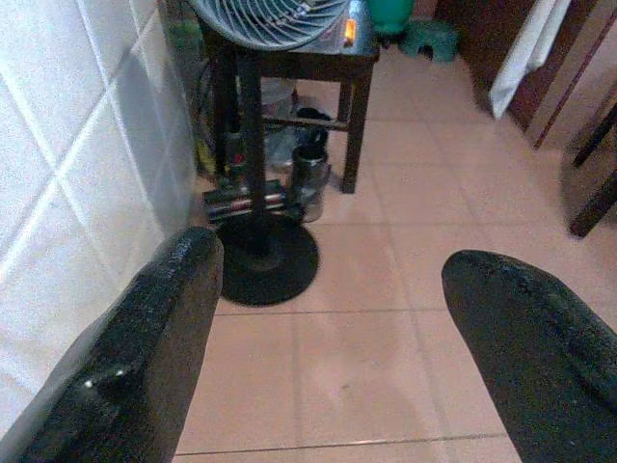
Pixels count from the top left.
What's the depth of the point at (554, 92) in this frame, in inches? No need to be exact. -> 50 inches.
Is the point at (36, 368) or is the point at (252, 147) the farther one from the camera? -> The point at (252, 147).
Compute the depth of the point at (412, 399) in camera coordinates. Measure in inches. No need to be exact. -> 31 inches.
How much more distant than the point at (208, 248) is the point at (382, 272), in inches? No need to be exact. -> 34 inches.
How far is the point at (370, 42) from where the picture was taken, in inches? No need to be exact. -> 35 inches.
